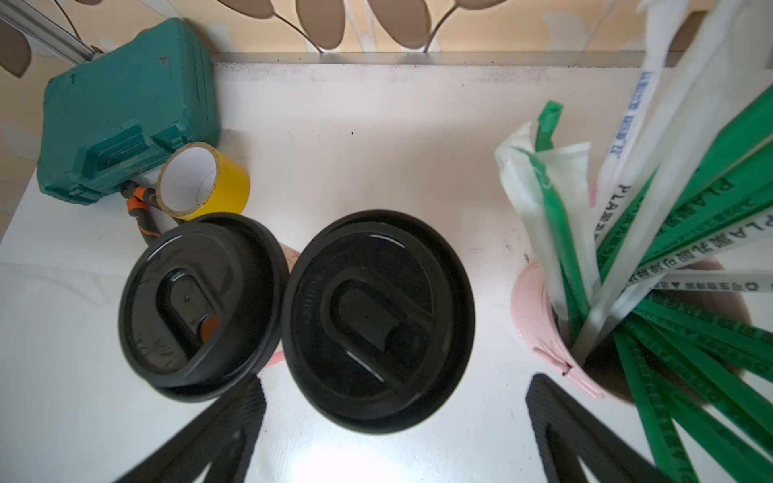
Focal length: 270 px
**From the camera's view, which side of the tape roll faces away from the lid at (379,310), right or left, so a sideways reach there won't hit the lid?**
Left

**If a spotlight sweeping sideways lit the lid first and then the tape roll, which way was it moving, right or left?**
Left

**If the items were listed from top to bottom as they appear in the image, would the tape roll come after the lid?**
No

